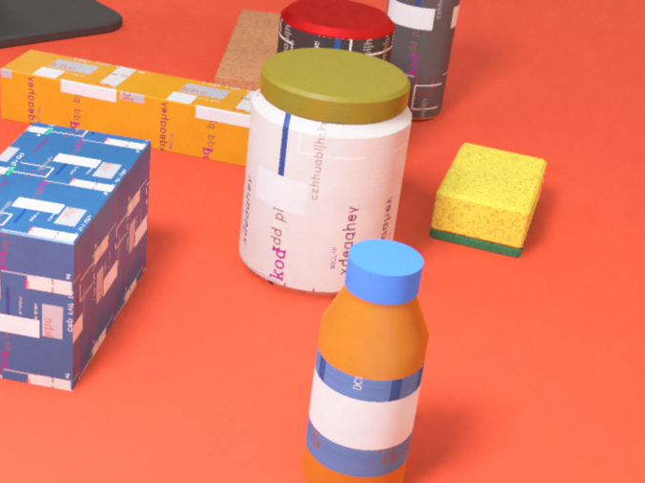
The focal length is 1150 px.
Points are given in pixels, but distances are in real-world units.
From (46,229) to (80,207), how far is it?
2.6 cm

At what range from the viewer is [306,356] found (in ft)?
1.909

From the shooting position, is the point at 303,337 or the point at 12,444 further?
the point at 303,337

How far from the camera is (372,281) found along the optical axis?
1.461ft

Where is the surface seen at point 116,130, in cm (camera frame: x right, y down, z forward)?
(-14.2, -7.6, 78.7)

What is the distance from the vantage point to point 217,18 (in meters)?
1.063

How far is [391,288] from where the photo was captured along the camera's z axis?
0.446 metres

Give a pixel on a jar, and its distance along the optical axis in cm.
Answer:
(322, 165), 59.4 cm

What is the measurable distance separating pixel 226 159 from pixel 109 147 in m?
0.194

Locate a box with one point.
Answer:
[129, 104]

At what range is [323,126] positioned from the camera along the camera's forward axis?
588mm

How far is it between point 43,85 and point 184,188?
13.4 cm

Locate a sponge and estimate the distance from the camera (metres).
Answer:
[488, 199], 0.696 metres

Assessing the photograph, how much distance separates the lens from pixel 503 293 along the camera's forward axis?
66.2cm

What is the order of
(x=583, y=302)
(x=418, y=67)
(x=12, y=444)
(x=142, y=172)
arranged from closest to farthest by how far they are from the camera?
1. (x=12, y=444)
2. (x=142, y=172)
3. (x=583, y=302)
4. (x=418, y=67)

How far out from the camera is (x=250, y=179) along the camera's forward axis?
626mm

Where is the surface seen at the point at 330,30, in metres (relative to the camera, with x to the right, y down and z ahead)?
(0.005, -0.130, 0.708)

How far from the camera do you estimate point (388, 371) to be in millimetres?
456

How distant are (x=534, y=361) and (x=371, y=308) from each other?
180 mm
